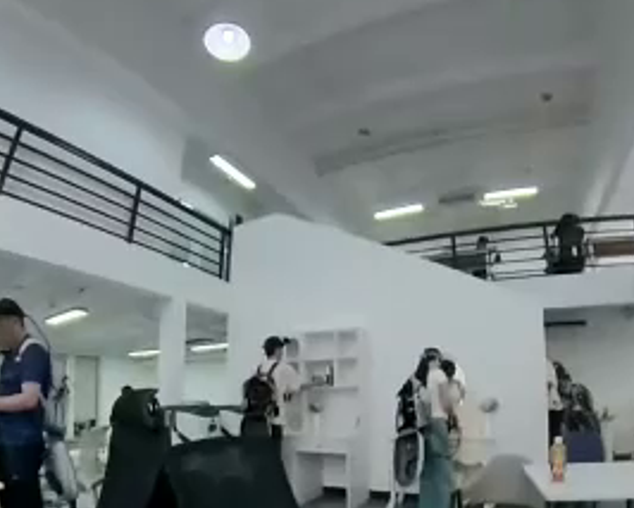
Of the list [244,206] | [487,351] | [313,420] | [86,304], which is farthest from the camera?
[244,206]

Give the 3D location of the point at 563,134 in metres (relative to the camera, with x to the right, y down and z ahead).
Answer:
(4.376, -2.501, 5.999)

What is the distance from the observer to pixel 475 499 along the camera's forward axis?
4.697 feet

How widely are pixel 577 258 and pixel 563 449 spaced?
14.425 feet

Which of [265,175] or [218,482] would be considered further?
[265,175]

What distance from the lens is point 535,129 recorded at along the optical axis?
610.7 centimetres

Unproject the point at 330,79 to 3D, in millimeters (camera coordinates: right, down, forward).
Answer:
(155, -2842, 6036)

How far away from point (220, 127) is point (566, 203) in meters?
7.020

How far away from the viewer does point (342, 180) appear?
8.255 meters

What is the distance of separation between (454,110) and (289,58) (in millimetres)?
2819

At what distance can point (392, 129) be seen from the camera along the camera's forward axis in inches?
270.72

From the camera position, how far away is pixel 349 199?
8797 mm

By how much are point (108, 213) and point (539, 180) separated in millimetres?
7699

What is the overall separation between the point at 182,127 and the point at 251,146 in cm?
137.9

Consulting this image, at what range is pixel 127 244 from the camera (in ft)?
13.208

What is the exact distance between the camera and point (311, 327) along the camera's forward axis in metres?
4.128

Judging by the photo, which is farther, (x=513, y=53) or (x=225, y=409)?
(x=513, y=53)

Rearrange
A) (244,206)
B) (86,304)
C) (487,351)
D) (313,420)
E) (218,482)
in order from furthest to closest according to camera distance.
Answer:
(244,206), (86,304), (313,420), (487,351), (218,482)

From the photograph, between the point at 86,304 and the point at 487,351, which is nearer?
the point at 487,351

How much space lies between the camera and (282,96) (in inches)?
252.68

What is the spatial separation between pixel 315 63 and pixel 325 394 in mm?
4939

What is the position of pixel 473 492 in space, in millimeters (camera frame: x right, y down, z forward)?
(804, 1202, 1462)

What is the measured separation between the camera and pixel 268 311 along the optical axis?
454.9 cm
